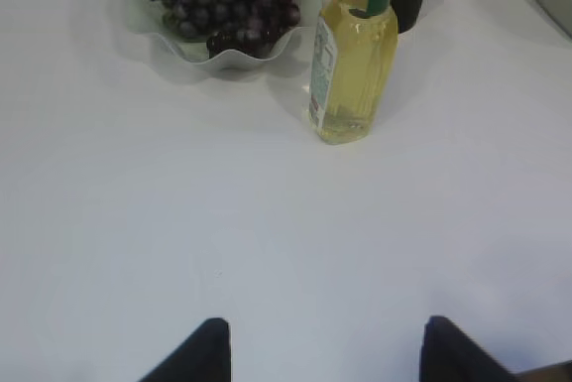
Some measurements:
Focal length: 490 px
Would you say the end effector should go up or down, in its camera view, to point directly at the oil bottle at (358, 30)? up
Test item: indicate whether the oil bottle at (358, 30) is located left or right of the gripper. right
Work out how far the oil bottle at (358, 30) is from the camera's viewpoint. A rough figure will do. ~15 inches
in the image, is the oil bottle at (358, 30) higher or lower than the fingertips higher
